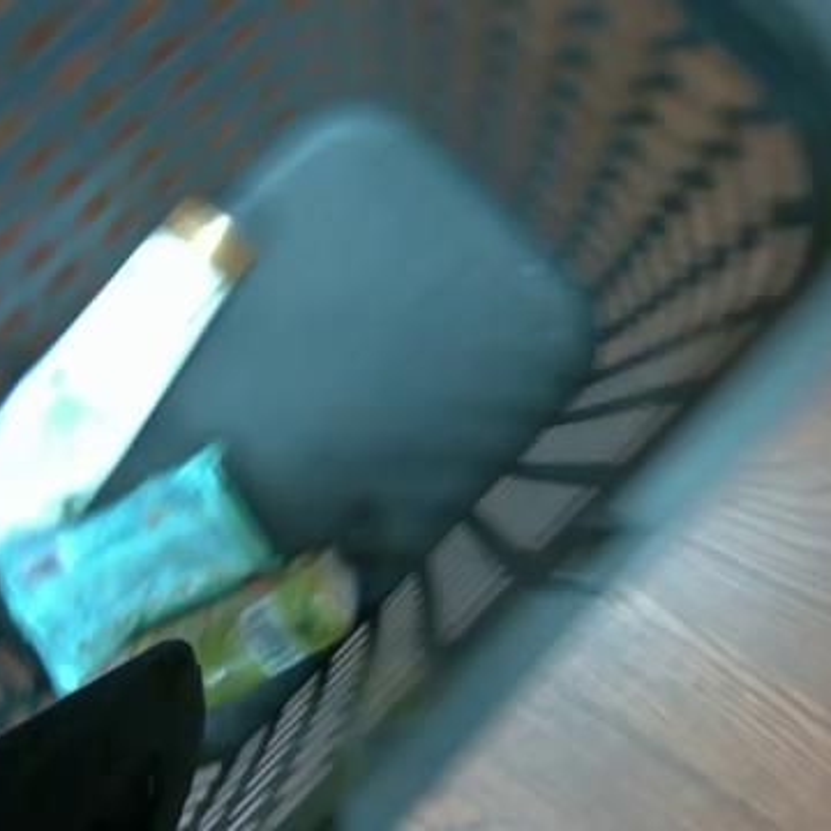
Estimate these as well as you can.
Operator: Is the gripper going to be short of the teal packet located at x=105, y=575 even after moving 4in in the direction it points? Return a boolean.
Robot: True
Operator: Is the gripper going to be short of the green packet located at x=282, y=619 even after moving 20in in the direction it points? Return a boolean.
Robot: False
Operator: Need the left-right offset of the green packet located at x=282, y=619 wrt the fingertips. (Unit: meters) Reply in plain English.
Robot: Lining my fingers up with the green packet located at x=282, y=619 takes a sideways move of 0.114m to the left.
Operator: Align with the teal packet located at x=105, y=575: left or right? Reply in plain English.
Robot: In the photo, the teal packet located at x=105, y=575 is found to the left of the gripper.
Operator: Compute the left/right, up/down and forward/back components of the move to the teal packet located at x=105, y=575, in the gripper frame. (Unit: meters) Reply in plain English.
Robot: The hand-frame displacement from the fingertips to the teal packet located at x=105, y=575 is 0.214m to the left, 0.170m down and 0.238m forward.
